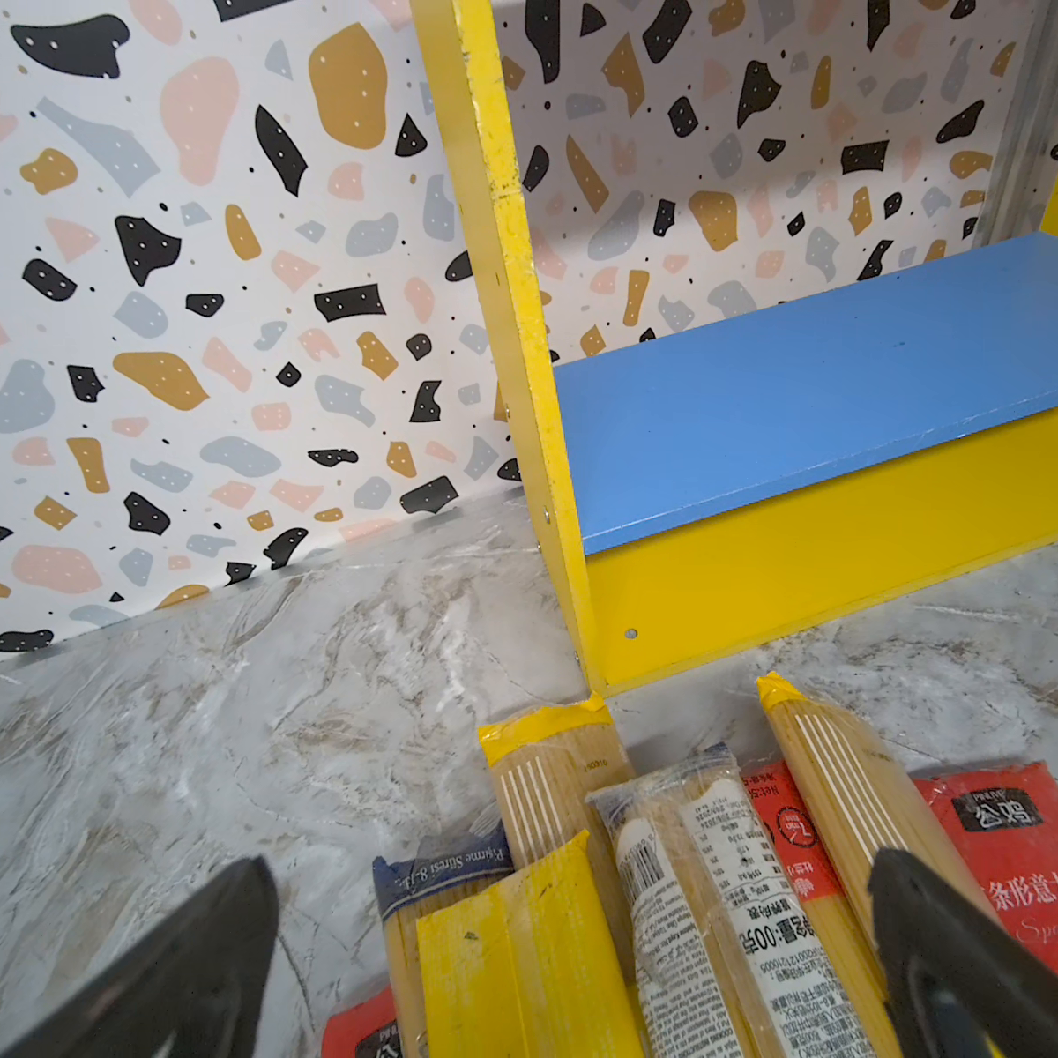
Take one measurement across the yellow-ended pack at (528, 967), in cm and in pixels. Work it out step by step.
Real span ~ 8.3 cm
Edges: (424, 995), (612, 945)
Apparent span = sqrt((612 - 424)**2 + (995 - 945)**2) = 195 px
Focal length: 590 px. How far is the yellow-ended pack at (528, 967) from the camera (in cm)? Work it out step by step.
Distance = focal length * real span / apparent span = 590 * 8.3 / 195 = 25.1 cm
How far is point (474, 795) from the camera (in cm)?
39.3
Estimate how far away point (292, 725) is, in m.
0.452
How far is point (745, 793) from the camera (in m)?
0.295
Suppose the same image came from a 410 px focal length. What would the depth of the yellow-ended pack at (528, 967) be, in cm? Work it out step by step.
Distance = focal length * real span / apparent span = 410 * 8.3 / 195 = 17.5 cm
